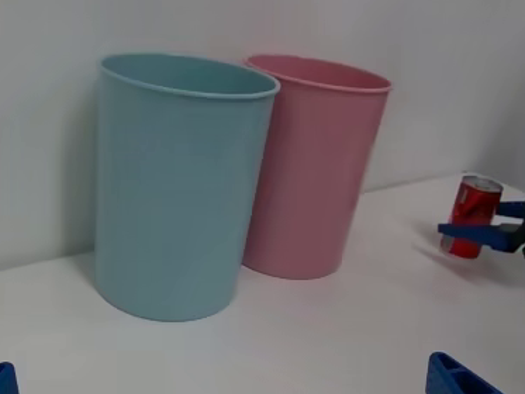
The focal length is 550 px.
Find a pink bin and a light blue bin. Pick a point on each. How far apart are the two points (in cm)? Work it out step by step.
Pink bin: pixel (314, 166), depth ~ 56.6 cm
Light blue bin: pixel (180, 187), depth ~ 46.1 cm
Difference across the image ~ 13.1 cm
Depth difference = 56.6 - 46.1 = 10.5 cm
Total distance = sqrt(difference across the image**2 + depth difference**2) = sqrt(13.1**2 + 10.5**2) = 16.8 cm
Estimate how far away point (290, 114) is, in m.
0.551
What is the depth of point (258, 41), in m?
0.639
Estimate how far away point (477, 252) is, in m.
0.726
